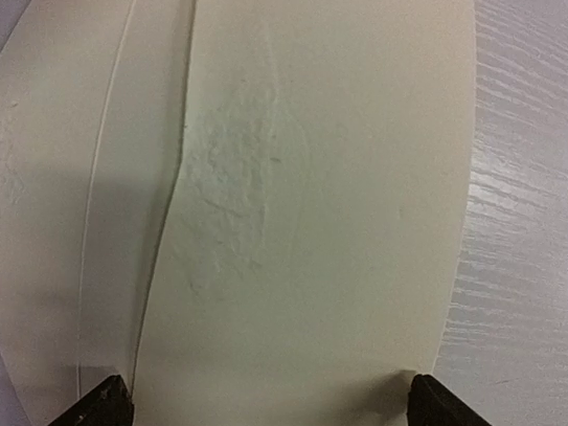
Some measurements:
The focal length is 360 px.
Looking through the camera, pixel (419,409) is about 85 mm away.
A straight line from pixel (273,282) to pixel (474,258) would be 60 mm long.
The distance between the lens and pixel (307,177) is 94 mm.
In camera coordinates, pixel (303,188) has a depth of 94 mm.
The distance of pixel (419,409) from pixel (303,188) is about 71 mm.
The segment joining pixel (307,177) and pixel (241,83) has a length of 32 mm.
